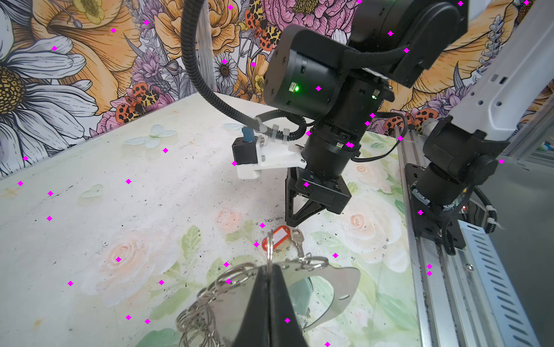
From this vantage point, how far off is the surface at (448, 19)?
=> It's 14.8 centimeters away.
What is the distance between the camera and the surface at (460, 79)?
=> It's about 50.9 centimeters away.
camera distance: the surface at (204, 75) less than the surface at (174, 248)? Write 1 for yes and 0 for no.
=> 0
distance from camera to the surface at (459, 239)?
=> The depth is 31.8 centimeters.
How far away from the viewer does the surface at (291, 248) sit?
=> 29.5 centimeters.
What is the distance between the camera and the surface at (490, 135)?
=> 26.9 centimeters, roughly.
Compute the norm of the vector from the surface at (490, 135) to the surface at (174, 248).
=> It's about 47.1 centimeters.
